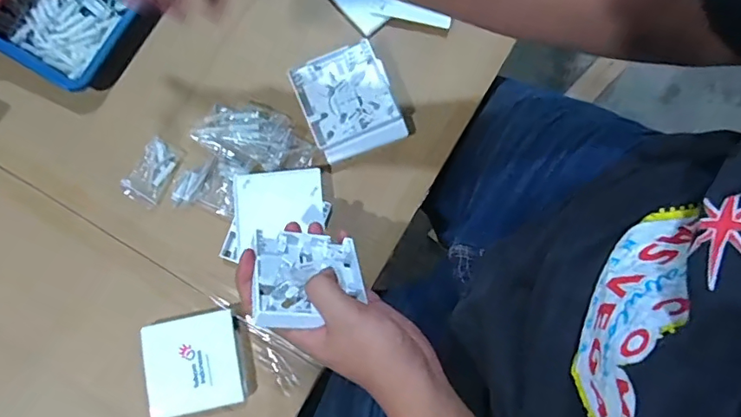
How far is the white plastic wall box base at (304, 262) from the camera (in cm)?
40.5
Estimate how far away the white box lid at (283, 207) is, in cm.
50.2
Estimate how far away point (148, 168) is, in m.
0.517
